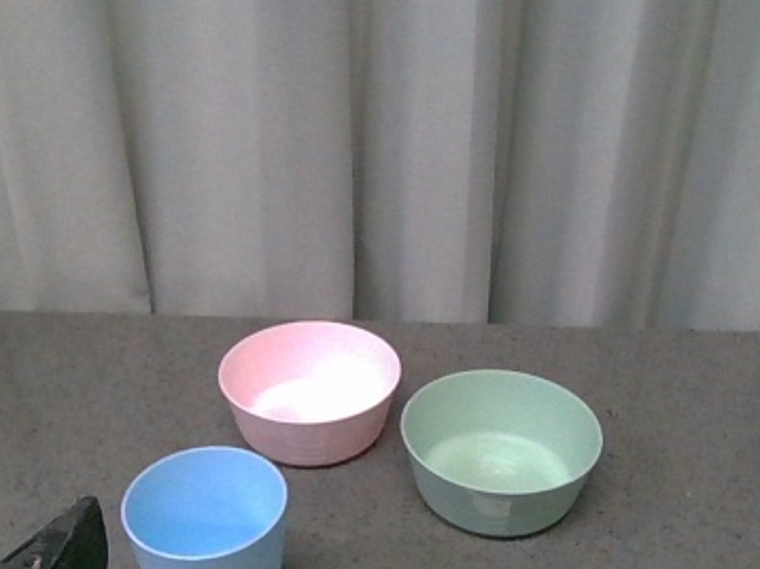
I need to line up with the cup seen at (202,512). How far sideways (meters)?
0.095 left
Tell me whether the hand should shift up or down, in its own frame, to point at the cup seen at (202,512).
down
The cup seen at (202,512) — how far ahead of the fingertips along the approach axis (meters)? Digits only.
0.259
